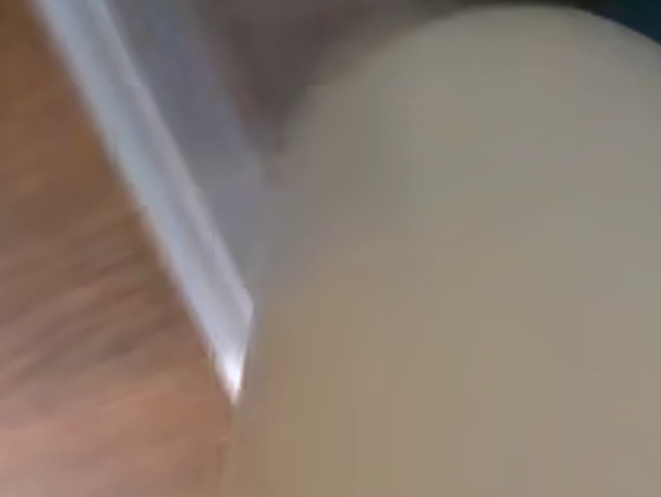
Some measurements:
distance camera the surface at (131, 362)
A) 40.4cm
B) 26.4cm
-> B)
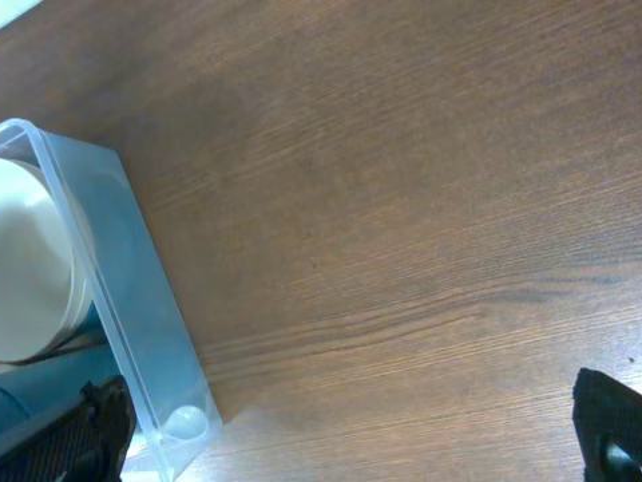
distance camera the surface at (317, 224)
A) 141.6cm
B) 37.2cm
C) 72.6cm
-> B)
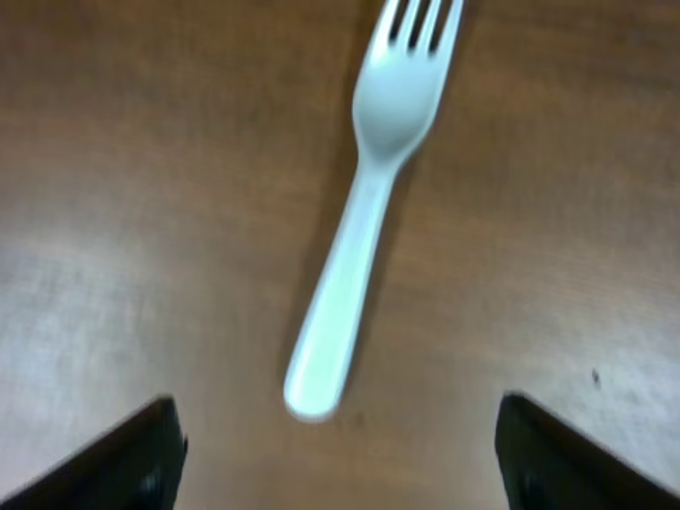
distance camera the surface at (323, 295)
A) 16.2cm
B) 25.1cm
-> A)
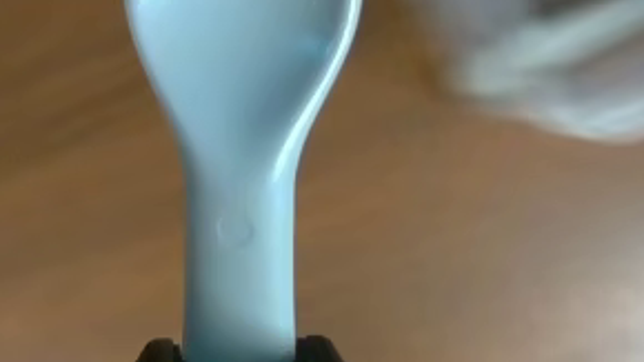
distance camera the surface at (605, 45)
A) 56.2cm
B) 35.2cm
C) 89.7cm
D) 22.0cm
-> B)
